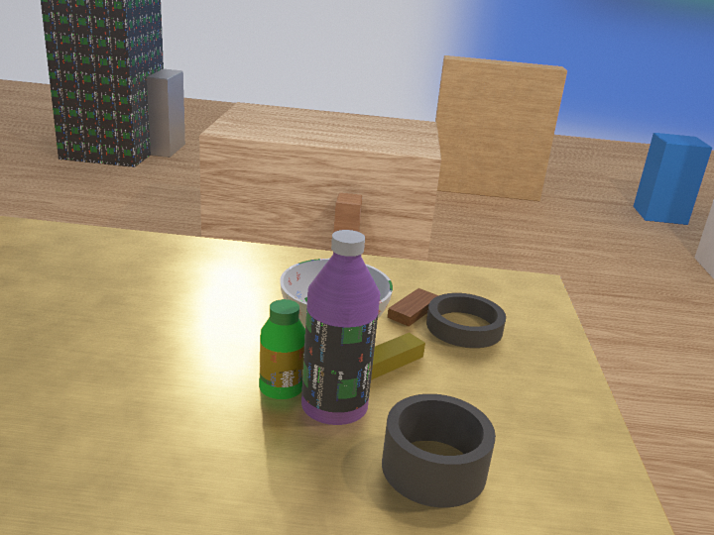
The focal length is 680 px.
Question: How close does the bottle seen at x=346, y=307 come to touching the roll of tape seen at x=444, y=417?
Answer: Roughly 1.8 inches.

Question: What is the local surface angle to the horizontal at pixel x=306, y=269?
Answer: Roughly 78°.

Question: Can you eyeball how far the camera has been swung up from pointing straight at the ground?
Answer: Roughly 64°.

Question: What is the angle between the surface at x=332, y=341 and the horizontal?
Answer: Roughly 90°.

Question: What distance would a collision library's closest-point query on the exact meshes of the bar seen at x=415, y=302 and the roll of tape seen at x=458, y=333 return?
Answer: Roughly 0.2 inches.

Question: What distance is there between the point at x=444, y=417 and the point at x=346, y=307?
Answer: Roughly 5.7 inches.

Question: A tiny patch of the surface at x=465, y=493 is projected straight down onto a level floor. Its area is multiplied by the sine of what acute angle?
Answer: Roughly 0°.

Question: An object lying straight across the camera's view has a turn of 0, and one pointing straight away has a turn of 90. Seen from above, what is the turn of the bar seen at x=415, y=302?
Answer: Roughly 55°.

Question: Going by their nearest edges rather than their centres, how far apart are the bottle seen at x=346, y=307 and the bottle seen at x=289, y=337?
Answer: Roughly 0.2 inches.

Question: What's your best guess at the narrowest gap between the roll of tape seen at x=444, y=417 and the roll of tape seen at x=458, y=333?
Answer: Roughly 6.8 inches.

